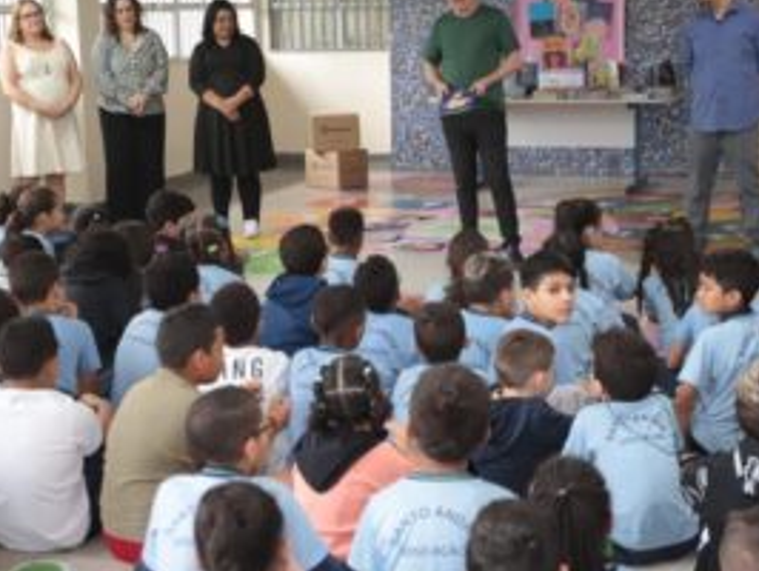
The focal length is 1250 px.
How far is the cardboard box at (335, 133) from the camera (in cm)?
1010.2
